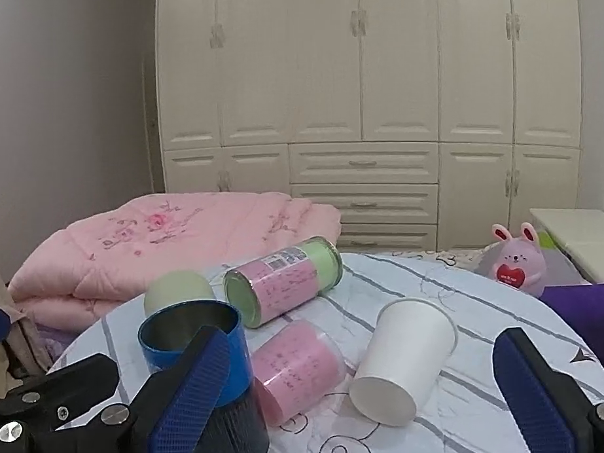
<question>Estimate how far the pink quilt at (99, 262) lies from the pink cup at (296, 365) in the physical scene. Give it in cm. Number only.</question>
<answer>91.6</answer>
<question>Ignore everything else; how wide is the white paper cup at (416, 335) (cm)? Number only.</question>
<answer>5.7</answer>
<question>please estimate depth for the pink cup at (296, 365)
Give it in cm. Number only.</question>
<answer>27.7</answer>
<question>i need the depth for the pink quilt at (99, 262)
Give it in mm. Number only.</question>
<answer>921</answer>
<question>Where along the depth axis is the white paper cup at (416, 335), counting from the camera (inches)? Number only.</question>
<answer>11.6</answer>
